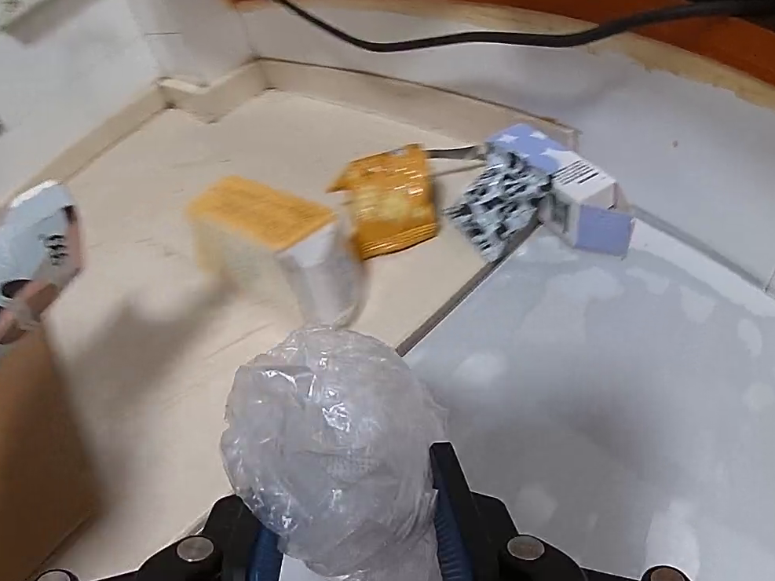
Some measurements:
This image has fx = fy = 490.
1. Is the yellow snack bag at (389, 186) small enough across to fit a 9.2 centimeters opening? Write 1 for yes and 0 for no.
1
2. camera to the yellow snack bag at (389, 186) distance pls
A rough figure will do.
0.28 meters
